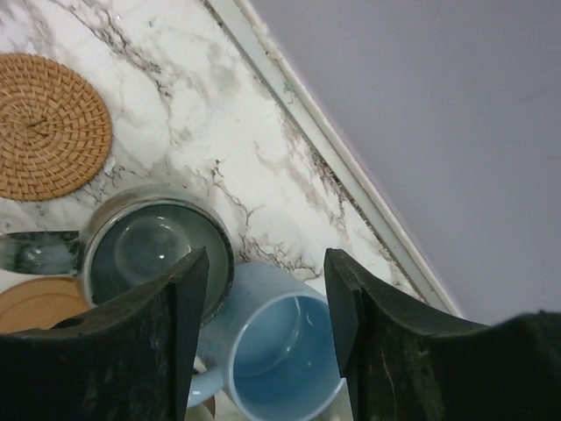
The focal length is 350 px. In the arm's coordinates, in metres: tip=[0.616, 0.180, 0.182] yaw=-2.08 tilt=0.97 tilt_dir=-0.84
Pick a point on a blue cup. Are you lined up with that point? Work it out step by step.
Blue cup: pixel (266, 350)
Spot straight below the gripper: (224, 244)
Gap right in the image ≈ 0.062 m
Gap up in the image ≈ -0.101 m
Image right, in the arm's axes = (cos(yaw), sin(yaw)) = (cos(-2.08), sin(-2.08)) = (-0.487, -0.873)
Image up, in the arm's axes = (-sin(yaw), cos(yaw)) = (0.873, -0.487)
Move = gap right · image right + gap up · image up = 0.062 · (-0.487, -0.873) + (-0.101) · (0.873, -0.487) = (-0.118, -0.005) m
Target = tip + move = (0.616, 0.180) + (-0.118, -0.005) = (0.498, 0.175) m
Distance to move = √((-0.118)² + (-0.005)²) = 0.118 m
Lined up (within 0.02 m)? 0.118 ≥ 0.02, so no
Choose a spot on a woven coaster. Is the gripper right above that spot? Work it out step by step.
Woven coaster: pixel (55, 120)
Spot straight below the gripper: (224, 244)
Gap right in the image ≈ -0.096 m
Gap up in the image ≈ 0.084 m
Image right, in the arm's axes = (cos(yaw), sin(yaw)) = (cos(-2.08), sin(-2.08)) = (-0.487, -0.873)
Image up, in the arm's axes = (-sin(yaw), cos(yaw)) = (0.873, -0.487)
Move = gap right · image right + gap up · image up = -0.096 · (-0.487, -0.873) + 0.084 · (0.873, -0.487) = (0.120, 0.043) m
Target = tip + move = (0.616, 0.180) + (0.120, 0.043) = (0.736, 0.223) m
Distance to move = √(0.120² + 0.043²) = 0.127 m
Lined up (within 0.02 m)? 0.127 ≥ 0.02, so no
